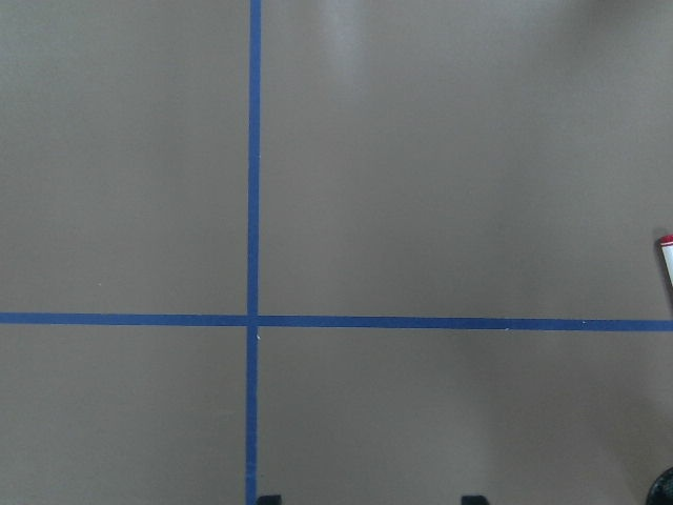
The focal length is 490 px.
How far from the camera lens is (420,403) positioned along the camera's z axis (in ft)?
1.440

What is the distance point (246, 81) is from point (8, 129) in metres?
0.224

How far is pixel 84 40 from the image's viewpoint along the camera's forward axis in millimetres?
449

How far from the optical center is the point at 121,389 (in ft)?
1.447

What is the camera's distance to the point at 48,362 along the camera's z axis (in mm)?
442

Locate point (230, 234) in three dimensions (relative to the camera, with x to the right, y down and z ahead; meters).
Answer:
(-0.096, -0.018, 0.444)

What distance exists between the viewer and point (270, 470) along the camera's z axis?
1.438ft

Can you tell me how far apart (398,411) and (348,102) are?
0.284m

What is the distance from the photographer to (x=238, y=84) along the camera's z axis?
17.60 inches

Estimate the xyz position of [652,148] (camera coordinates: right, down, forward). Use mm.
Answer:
(288, -96, 443)

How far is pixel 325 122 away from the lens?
44.6cm

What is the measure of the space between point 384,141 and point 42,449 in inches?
16.45

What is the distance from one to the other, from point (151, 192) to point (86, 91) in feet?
0.367

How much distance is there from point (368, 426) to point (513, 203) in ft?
0.788

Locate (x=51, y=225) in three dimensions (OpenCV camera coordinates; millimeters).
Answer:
(-261, -26, 445)

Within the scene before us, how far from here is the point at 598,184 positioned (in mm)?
443

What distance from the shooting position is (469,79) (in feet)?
1.463

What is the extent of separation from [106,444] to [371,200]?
32.6 centimetres
